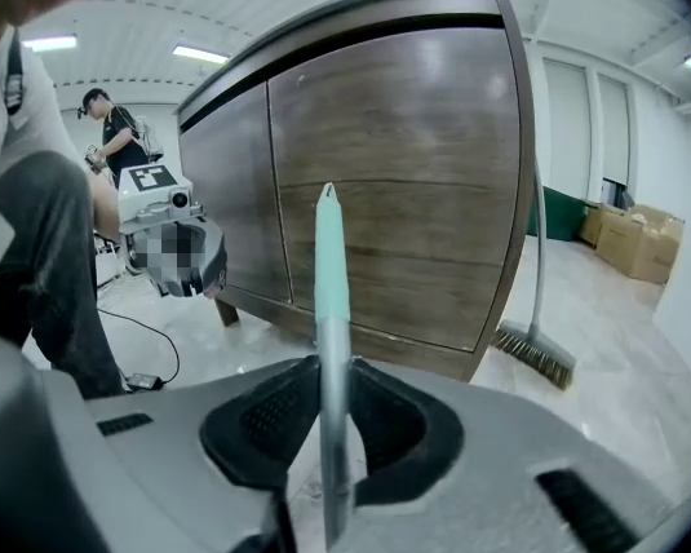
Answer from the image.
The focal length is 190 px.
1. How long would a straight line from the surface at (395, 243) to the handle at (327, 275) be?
7.1 in
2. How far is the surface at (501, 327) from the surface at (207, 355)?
36.4 in
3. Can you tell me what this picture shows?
A gripper holds a slim pale green and silver tool upright in front of a dark wooden cabinet, with a broom, cardboard boxes and people in a white room around it.
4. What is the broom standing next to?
The broom is standing next to the dark wooden cabinet.
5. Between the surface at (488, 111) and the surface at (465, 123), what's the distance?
1.3 in
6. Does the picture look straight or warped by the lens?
Warped, like a fisheye view
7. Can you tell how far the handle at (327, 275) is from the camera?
4.7 in
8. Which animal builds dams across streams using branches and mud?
The beaver
